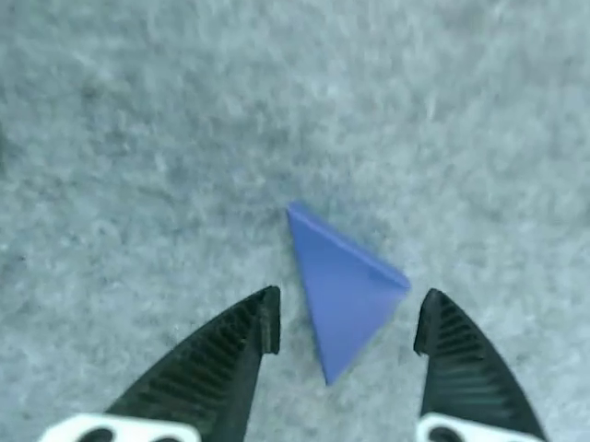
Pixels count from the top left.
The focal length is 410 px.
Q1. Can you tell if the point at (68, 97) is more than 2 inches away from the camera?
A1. yes

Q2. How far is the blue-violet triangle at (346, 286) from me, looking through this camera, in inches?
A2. 5.2 inches

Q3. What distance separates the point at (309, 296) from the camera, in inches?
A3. 5.2 inches

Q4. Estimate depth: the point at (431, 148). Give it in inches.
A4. 5.1 inches

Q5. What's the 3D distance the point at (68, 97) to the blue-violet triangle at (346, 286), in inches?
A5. 4.1 inches

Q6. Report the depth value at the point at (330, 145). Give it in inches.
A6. 5.1 inches

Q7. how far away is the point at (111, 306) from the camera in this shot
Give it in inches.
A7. 5.7 inches

